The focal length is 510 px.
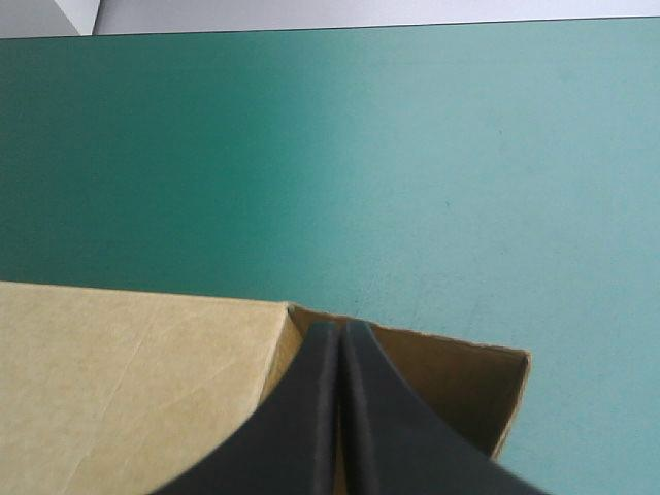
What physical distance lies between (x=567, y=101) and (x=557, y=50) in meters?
0.065

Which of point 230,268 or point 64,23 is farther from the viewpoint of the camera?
point 64,23

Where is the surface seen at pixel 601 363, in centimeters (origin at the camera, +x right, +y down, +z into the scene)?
(19.9, 10.2, 37.5)

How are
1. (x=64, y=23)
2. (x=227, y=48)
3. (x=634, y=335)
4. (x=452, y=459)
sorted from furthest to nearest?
1. (x=64, y=23)
2. (x=227, y=48)
3. (x=634, y=335)
4. (x=452, y=459)

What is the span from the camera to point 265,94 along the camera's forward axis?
1.756ft

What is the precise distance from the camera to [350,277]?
430 millimetres

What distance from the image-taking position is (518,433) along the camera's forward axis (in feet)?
1.183

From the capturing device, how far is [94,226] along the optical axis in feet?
1.594

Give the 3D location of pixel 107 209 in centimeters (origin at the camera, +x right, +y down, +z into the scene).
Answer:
(-21.2, -1.3, 49.3)

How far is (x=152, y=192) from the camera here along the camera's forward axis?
1.626 feet

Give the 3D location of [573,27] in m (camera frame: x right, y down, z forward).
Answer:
(0.249, -0.200, 0.524)

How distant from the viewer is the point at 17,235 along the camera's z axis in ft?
1.612

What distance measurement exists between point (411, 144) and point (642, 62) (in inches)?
9.32

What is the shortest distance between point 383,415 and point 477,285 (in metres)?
0.354

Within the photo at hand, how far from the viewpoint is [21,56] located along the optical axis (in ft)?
2.004

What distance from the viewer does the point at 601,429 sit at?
14.00 inches

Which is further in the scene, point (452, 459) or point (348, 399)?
point (348, 399)

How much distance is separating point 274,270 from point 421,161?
0.554 ft

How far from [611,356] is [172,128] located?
444mm

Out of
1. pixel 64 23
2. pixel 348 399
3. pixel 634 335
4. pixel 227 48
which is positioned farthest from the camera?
pixel 64 23

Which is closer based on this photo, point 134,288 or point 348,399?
point 348,399

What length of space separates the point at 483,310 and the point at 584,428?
0.103 m

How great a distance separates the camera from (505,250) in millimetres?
425
